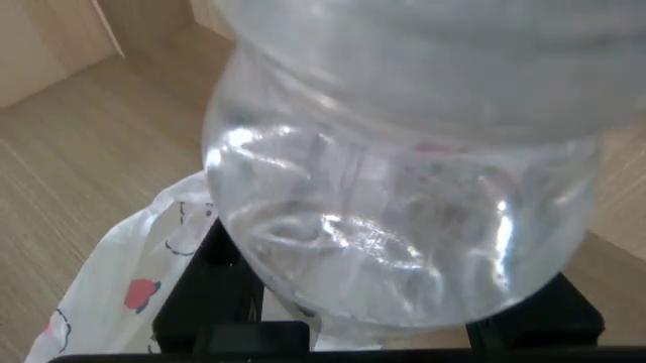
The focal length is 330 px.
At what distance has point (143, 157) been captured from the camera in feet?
1.32

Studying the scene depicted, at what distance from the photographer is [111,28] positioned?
1.596 feet

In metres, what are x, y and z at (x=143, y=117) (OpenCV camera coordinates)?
(-0.239, -0.084, 0.443)

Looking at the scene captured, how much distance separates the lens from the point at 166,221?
0.900 feet

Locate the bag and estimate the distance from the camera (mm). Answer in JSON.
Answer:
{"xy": [120, 282], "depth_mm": 262}

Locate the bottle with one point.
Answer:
[405, 202]

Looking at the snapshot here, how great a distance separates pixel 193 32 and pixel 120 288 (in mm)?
462

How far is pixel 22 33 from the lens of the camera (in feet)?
1.37

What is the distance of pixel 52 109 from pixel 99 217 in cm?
20.6

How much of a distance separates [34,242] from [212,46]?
0.37 meters

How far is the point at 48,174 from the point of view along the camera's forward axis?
0.38 metres

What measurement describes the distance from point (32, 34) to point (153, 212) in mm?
357

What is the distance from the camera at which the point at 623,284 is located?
337 mm

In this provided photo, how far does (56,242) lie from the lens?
33.1 cm

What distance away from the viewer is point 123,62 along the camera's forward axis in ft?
1.68

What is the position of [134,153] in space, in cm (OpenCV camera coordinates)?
(-23.0, -3.1, 40.5)

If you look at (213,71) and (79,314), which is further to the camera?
(213,71)

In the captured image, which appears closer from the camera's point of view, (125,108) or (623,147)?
(623,147)

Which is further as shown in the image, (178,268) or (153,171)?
(153,171)
